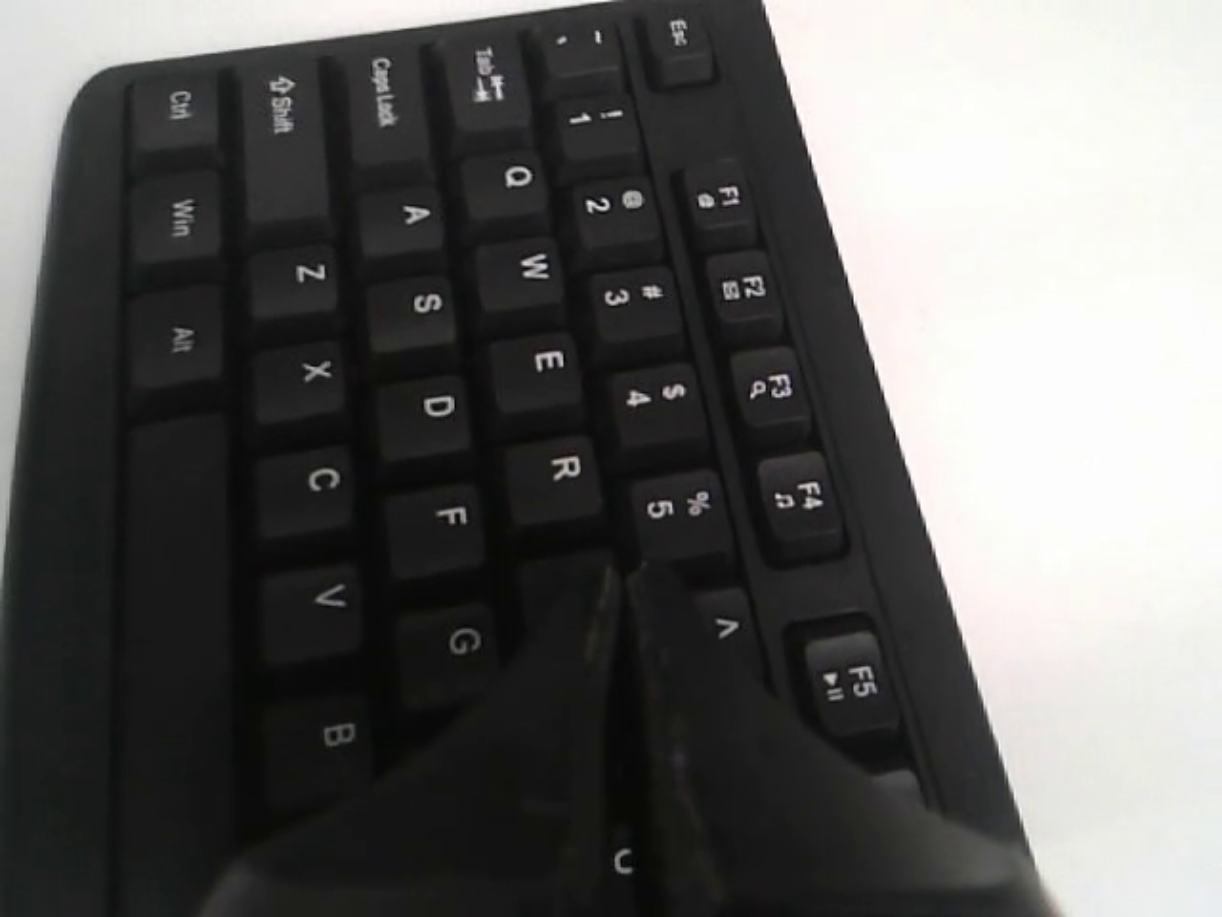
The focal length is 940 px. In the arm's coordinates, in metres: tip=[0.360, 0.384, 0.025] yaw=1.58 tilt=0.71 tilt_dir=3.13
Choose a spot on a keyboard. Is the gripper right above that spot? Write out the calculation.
Keyboard: pixel (382, 383)
Where the gripper would land: (615, 695)
Gap right in the image ≈ -0.039 m
Gap up in the image ≈ 0.049 m
Image right, in the arm's axes = (cos(yaw), sin(yaw)) = (cos(1.58), sin(1.58)) = (-0.009, 1.000)
Image up, in the arm's axes = (-sin(yaw), cos(yaw)) = (-1.000, -0.009)
Move = gap right × image right + gap up × image up = -0.039 × (-0.009, 1.000) + 0.049 × (-1.000, -0.009) = (-0.049, -0.039) m
New position = tip + move = (0.360, 0.384) + (-0.049, -0.039) = (0.311, 0.345) m
Distance to move = √((-0.049)² + (-0.039)²) = 0.063 m
Lined up (within 0.02 m)? 0.063 ≥ 0.02, so no
